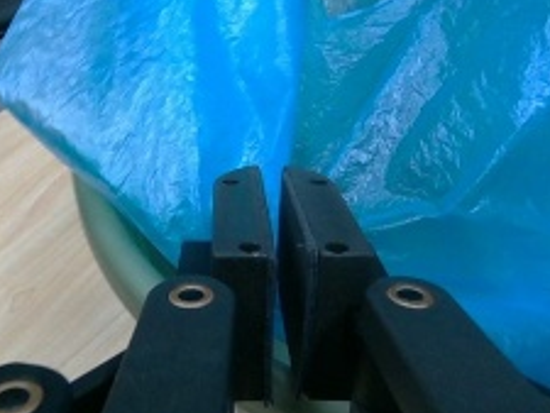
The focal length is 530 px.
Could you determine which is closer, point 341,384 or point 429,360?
point 429,360

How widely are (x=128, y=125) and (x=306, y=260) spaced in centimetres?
6.3

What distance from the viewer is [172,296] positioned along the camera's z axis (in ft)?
0.227

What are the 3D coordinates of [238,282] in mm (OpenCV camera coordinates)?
(-6, 11, 78)

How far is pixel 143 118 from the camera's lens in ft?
0.399

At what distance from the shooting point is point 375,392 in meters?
0.071

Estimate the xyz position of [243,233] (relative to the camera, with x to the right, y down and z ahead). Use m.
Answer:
(-0.005, 0.004, 0.084)

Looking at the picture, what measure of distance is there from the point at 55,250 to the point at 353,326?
337mm

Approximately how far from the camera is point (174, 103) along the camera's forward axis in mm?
123

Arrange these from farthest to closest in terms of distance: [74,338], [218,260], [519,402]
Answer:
[74,338], [218,260], [519,402]

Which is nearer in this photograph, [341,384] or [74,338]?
[341,384]

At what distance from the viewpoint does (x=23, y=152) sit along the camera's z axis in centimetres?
44.1

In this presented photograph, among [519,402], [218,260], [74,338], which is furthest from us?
[74,338]

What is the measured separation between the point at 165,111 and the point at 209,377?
0.260 feet

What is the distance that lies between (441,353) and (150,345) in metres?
0.033

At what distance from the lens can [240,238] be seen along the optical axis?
82 millimetres

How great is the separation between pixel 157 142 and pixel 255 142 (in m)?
0.024

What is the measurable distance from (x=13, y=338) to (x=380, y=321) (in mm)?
321

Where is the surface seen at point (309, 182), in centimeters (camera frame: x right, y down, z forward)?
(0.6, -0.5, 10.2)

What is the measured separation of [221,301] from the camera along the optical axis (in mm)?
69

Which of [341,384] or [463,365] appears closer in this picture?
[463,365]

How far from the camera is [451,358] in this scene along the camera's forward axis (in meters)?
0.061

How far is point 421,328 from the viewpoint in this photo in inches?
2.60
